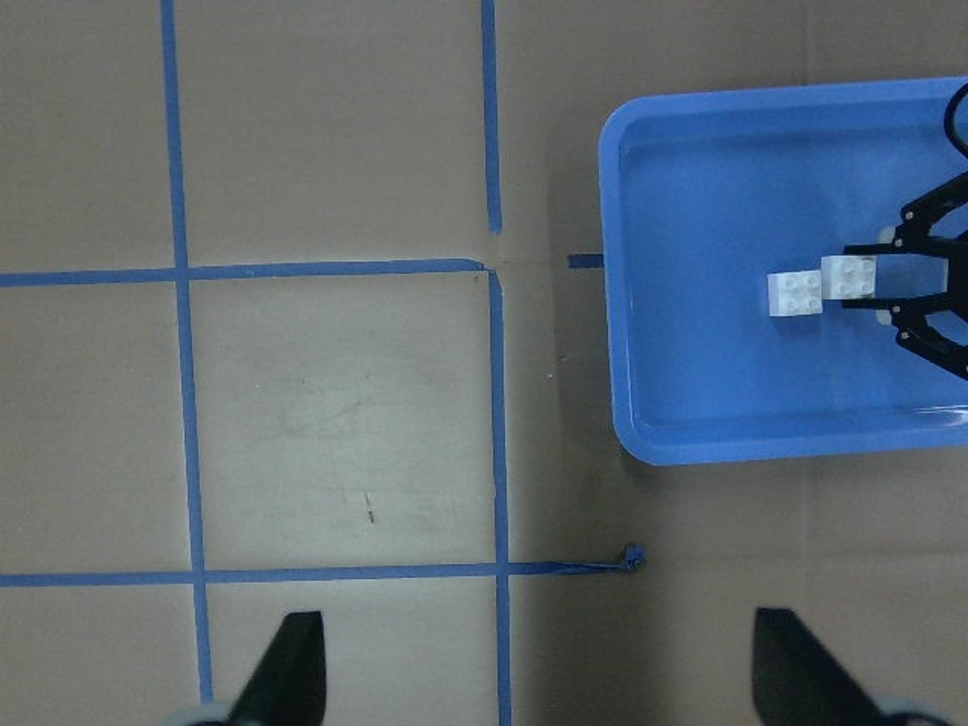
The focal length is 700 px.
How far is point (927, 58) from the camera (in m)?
0.523
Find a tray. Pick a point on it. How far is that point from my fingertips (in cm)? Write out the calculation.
Where the fingertips would meet: pixel (542, 617), depth ≈ 16.0 cm
Tray: pixel (757, 446), depth ≈ 51.9 cm
Forward = object depth − fingertip depth = 51.9 − 16.0 = 35.9 cm
Right of the fingertips ≈ 18.7 cm
Down from the fingertips ≈ 0.3 cm
Straight-line distance = √(forward² + right² + down²) = √(35.9² + 18.7² + 0.3²) = 40.5 cm
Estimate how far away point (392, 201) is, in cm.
53.4
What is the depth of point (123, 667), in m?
0.562
